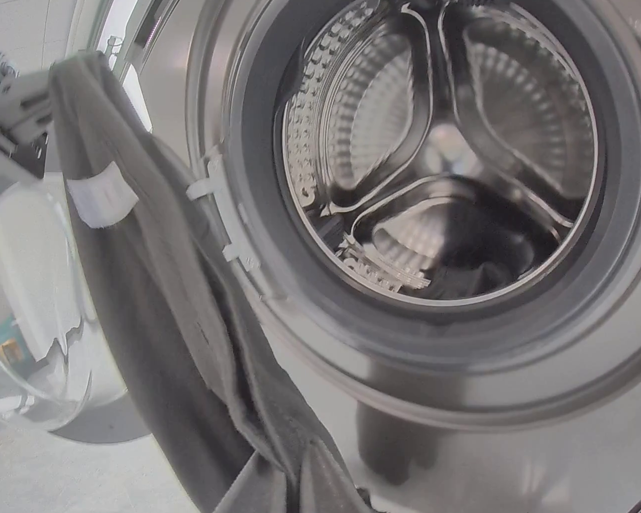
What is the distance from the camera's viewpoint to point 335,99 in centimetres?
46.4

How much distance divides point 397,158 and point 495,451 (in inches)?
16.86

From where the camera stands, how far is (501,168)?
348mm

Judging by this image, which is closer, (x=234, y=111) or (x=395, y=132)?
(x=234, y=111)

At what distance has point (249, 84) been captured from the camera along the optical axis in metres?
0.209

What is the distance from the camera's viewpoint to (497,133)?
0.330m

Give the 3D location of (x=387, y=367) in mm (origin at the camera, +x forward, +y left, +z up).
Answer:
(227, -65, -102)

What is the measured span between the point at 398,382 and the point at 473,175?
334 millimetres

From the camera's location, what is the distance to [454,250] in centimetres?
44.8

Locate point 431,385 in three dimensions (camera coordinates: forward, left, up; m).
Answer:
(0.204, -0.102, -0.110)

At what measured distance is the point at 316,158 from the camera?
52.1cm

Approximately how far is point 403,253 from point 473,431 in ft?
1.164

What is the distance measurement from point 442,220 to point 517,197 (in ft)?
0.427

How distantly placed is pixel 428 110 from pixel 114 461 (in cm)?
107.5

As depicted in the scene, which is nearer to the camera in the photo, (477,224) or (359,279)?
(359,279)

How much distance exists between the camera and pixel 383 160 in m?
0.455

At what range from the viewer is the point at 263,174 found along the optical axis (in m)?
0.265

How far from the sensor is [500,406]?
167 mm

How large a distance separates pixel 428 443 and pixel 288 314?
0.688 ft

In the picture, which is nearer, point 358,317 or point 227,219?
point 358,317

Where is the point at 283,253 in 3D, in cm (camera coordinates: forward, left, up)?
(26.5, 3.7, 0.3)
